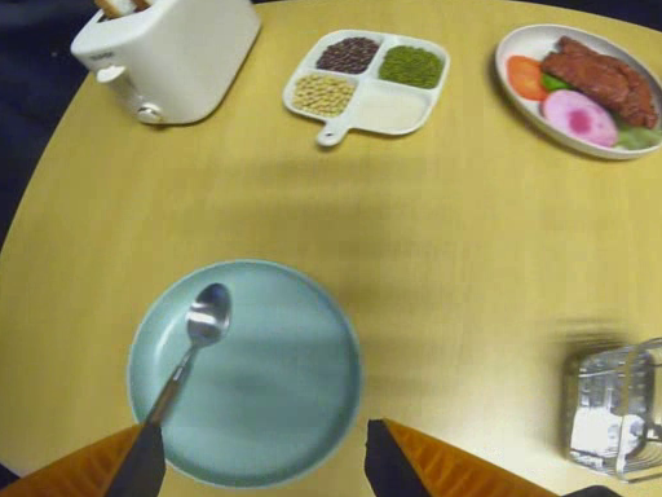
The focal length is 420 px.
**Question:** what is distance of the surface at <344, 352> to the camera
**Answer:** 0.313 m

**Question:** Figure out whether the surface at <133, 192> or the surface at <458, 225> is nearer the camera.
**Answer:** the surface at <458, 225>

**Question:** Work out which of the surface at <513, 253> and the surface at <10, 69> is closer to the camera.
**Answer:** the surface at <513, 253>

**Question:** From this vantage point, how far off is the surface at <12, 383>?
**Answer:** 0.368 m

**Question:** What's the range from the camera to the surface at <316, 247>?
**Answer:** 0.365 m

